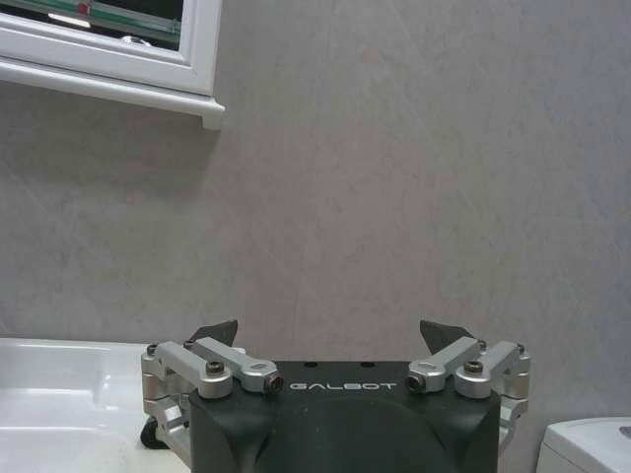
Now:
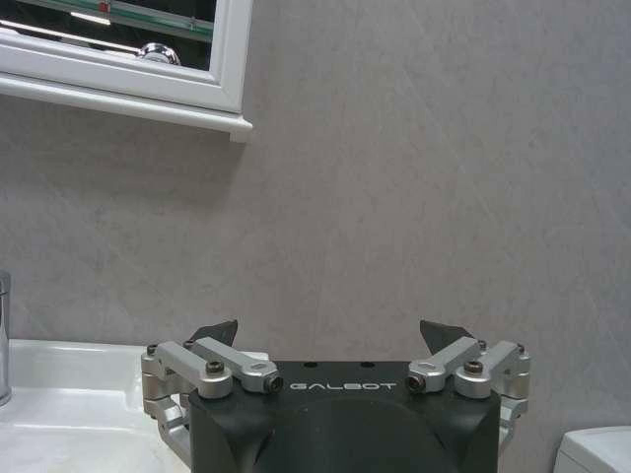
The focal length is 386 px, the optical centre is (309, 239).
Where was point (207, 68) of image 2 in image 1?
[176, 48]
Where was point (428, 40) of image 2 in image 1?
[405, 28]
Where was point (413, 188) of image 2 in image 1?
[392, 178]
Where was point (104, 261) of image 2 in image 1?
[70, 253]
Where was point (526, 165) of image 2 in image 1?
[505, 155]
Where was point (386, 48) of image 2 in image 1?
[364, 35]
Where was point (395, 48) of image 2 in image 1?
[373, 35]
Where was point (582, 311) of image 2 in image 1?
[562, 303]
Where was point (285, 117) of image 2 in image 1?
[261, 104]
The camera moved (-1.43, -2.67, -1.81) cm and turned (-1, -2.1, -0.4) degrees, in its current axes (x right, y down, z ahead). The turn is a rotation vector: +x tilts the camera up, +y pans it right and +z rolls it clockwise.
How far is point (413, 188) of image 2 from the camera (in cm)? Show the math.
Same point in image 1: (392, 178)
Lens distortion: small
With the camera's turn undone = (392, 178) rotated by (1, 2.1, 0.4) degrees = (408, 171)
Disparity in y = 171 - 188 = -17 px
Pixels from centre = 171 - 239 = -68 px
Depth = (focal length * move down - pixels from centre * move ahead) / disparity = (386 * (-2.67) - (-68) * (-1.81)) / (-17) = (-1030.62 - 123.08) / (-17) = -1153.7 / (-17) = 67.9 cm
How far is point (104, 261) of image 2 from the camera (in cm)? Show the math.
Same point in image 1: (70, 253)
Lens distortion: small
With the camera's turn undone = (70, 253) rotated by (1, 2.1, 0.4) degrees = (89, 244)
Disparity in y = 244 - 261 = -17 px
Pixels from centre = 244 - 239 = 5 px
Depth = (focal length * move down - pixels from centre * move ahead) / disparity = (386 * (-2.67) - 5 * (-1.81)) / (-17) = (-1030.62 - (-9.05)) / (-17) = -1021.57 / (-17) = 60.1 cm
